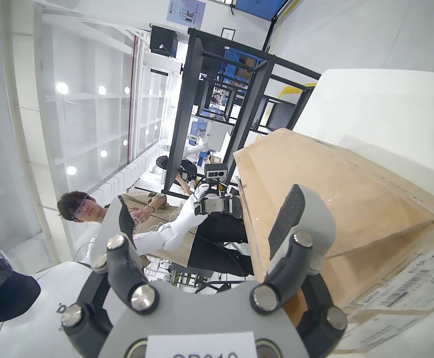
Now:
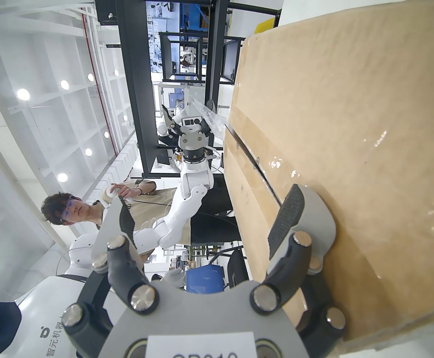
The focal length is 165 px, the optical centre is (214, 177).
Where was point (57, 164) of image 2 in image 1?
[70, 157]
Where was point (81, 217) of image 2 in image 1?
[91, 217]
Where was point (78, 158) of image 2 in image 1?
[92, 157]
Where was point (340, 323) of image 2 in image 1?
on the gripper
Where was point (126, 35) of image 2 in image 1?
[185, 81]
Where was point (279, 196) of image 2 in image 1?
hidden
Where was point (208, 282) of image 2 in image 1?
hidden
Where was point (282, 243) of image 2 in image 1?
on the gripper
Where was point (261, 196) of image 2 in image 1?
hidden
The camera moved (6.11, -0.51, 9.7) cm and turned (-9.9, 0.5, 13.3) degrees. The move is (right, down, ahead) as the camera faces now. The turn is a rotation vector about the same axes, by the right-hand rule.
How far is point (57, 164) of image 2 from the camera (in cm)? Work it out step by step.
Match in image 1: (70, 157)
Lens distortion: too large to triangulate
Estimated depth ≈ 419.0 cm
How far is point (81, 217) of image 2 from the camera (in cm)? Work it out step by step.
Match in image 1: (91, 217)
Lens distortion: small
Without the rotation = (91, 217) rotated by (9.9, -0.5, -13.3) degrees = (103, 214)
Disparity in x = 103 − 81 = 22 px
Pixels from centre = 103 − 214 = -111 px
Depth = (focal length × move right − pixels from centre × move ahead) ÷ disparity = (165 × 6.11 − (-111) × 9.7) ÷ 22 = (1008.15 − (-1076.7)) ÷ 22 = 2084.85 ÷ 22 = 94.8 cm
